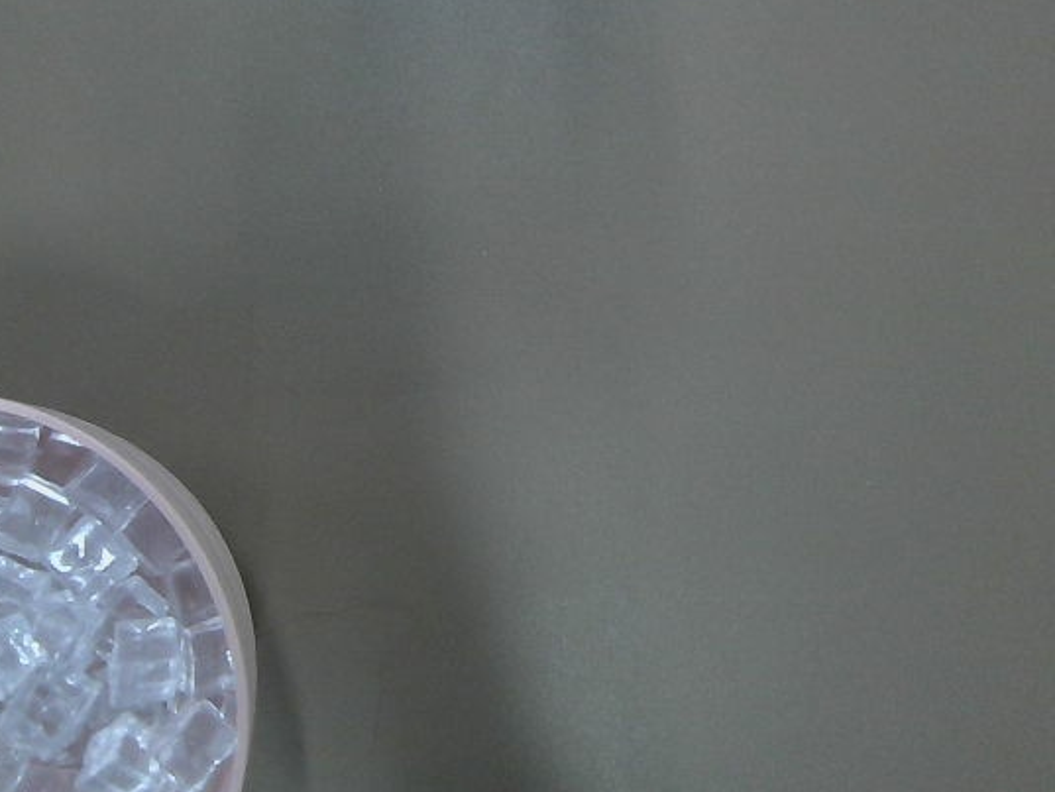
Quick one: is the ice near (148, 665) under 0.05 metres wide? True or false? True.
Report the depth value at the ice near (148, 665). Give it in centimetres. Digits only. 32
